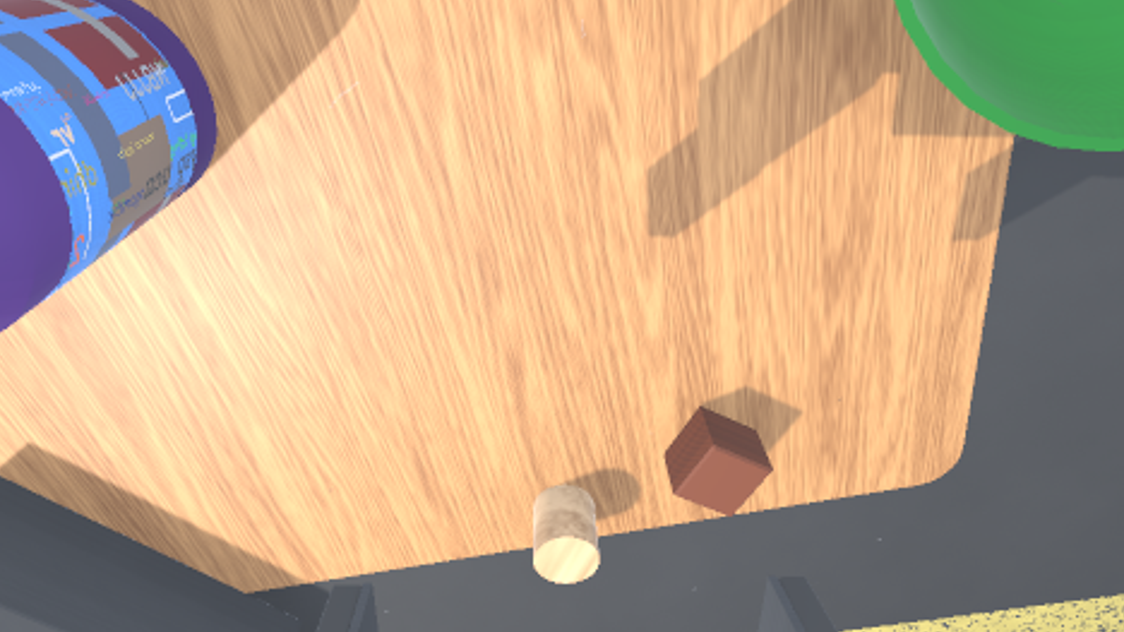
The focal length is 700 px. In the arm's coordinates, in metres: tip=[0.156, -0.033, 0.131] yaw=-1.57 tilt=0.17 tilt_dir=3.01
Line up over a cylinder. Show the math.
Cylinder: at (565, 534)
Where the gripper would land: (556, 338)
Gap right in the picture ≈ 0.004 m
Gap up in the picture ≈ -0.068 m
Picture right, in the arm's axes = (cos(yaw), sin(yaw)) = (cos(-1.57), sin(-1.57)) = (0.001, -1.000)
Picture up, in the arm's axes = (-sin(yaw), cos(yaw)) = (1.000, 0.001)
Move = gap right * picture right + gap up * picture up = 0.004 * (0.001, -1.000) + (-0.068) * (1.000, 0.001) = (-0.068, -0.004) m
Target = tip + move = (0.156, -0.033) + (-0.068, -0.004) = (0.088, -0.037) m
Length of the move = sqrt((-0.068)^2 + (-0.004)^2) = 0.068 m
Lined up already (within 0.02 m)? 0.068 >= 0.02, so no
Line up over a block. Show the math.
Block: at (716, 462)
Where the gripper would land: (556, 338)
Gap right in the picture ≈ 0.057 m
Gap up in the picture ≈ -0.035 m
Picture right, in the arm's axes = (cos(yaw), sin(yaw)) = (cos(-1.57), sin(-1.57)) = (0.001, -1.000)
Picture up, in the arm's axes = (-sin(yaw), cos(yaw)) = (1.000, 0.001)
Move = gap right * picture right + gap up * picture up = 0.057 * (0.001, -1.000) + (-0.035) * (1.000, 0.001) = (-0.035, -0.057) m
Target = tip + move = (0.156, -0.033) + (-0.035, -0.057) = (0.121, -0.090) m
Length of the move = sqrt((-0.035)^2 + (-0.057)^2) = 0.067 m
Lined up already (within 0.02 m)? 0.067 >= 0.02, so no
